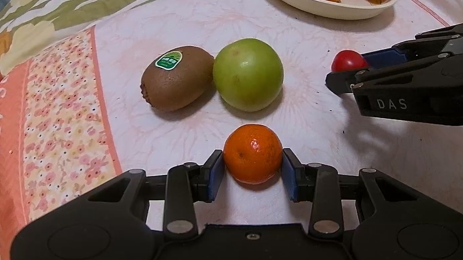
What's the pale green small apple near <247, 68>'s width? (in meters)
Best guess: 0.05m.
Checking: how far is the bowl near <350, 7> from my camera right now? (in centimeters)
23cm or so.
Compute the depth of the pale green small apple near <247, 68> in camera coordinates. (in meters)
0.17m.
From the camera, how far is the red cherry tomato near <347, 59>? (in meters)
It's 0.20m away.
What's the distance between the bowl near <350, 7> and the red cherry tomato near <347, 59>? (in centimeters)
Around 7cm.
